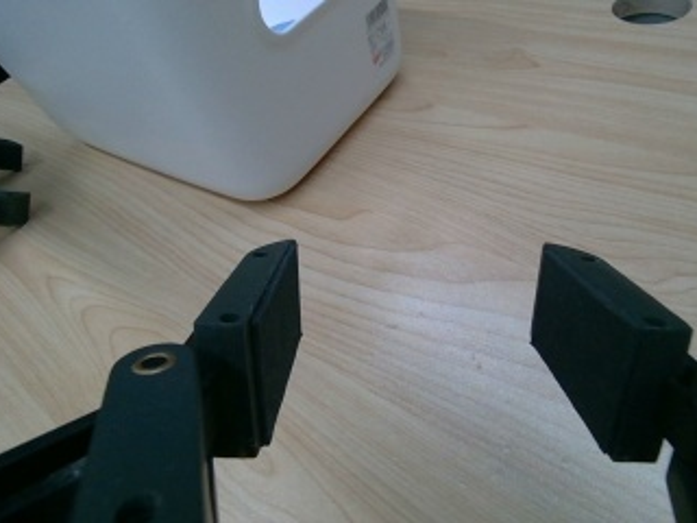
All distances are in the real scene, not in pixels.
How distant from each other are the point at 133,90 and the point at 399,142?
0.485 feet

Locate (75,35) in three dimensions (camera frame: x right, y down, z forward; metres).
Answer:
(-0.127, -0.105, 0.228)

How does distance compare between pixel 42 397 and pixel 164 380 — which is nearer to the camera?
pixel 164 380

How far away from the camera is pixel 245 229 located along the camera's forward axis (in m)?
0.279

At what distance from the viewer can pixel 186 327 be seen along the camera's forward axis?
0.809 ft

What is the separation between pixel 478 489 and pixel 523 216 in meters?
0.131

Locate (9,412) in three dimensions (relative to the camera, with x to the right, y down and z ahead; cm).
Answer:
(-16.6, 7.4, 24.2)

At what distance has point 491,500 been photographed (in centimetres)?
16.2

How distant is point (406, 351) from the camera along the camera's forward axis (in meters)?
0.206

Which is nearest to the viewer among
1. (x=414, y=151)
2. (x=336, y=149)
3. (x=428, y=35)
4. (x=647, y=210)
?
(x=647, y=210)

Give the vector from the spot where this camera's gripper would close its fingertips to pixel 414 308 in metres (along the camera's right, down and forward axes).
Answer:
(0.015, 0.015, 0.106)

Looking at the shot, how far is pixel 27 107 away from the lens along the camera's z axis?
458 mm

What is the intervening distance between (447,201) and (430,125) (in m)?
0.068

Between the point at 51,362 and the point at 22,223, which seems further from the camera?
the point at 22,223

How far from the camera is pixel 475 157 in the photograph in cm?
26.7

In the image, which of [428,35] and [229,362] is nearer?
[229,362]

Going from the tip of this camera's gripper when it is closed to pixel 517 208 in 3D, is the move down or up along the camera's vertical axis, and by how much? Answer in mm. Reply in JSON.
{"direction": "up", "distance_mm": 34}

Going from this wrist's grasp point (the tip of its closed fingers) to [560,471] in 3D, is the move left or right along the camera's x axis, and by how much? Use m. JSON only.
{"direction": "right", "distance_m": 0.059}

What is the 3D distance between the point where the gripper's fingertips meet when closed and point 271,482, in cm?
12.0

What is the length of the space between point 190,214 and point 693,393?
0.929 feet

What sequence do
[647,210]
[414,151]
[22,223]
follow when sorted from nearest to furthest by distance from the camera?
[647,210]
[414,151]
[22,223]

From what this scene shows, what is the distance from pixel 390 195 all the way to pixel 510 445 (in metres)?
0.146

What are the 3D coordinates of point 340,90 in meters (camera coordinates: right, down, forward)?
(-0.004, -0.099, 0.273)

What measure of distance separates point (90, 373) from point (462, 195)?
0.212m

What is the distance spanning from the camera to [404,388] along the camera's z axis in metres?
0.195

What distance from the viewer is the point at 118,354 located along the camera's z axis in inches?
9.73

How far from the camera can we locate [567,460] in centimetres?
16.2
